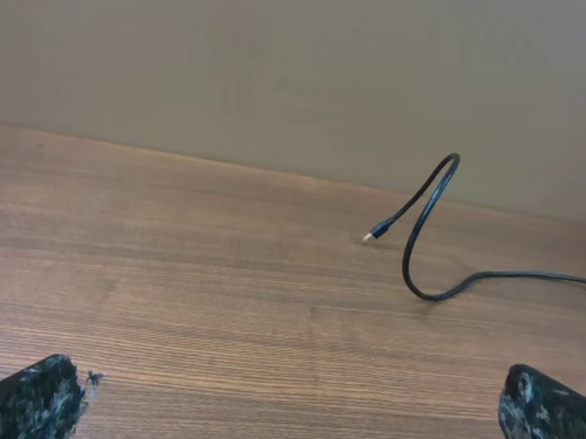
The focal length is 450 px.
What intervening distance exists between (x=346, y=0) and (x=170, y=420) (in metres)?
0.484

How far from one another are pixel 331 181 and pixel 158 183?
239mm

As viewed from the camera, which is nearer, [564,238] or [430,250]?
[430,250]

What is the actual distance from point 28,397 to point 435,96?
0.601 m

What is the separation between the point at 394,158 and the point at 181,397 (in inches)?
18.05

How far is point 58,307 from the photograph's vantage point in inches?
12.92

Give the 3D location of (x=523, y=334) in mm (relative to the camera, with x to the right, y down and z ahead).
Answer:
(220, 109, 419)

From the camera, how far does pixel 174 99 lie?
0.577m

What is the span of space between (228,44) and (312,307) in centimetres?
34.7

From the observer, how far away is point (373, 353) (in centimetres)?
35.5

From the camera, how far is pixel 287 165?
0.631 metres

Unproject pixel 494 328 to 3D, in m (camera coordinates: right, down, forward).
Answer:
(0.191, 0.103, 0.417)

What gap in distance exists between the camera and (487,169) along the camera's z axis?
0.651 meters

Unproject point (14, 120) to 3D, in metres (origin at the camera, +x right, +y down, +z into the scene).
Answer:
(-0.363, -0.130, 0.579)

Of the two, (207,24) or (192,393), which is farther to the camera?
(207,24)

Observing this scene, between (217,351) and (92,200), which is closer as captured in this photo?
(217,351)

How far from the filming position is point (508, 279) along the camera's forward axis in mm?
503

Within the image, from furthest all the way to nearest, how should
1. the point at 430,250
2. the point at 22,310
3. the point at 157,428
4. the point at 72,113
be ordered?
the point at 72,113
the point at 430,250
the point at 22,310
the point at 157,428

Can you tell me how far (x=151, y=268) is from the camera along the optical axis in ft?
1.279

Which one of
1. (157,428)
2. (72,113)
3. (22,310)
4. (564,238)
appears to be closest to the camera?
(157,428)

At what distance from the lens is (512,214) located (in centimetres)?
67.5

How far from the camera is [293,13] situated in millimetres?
534

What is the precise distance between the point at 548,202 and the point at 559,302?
255mm
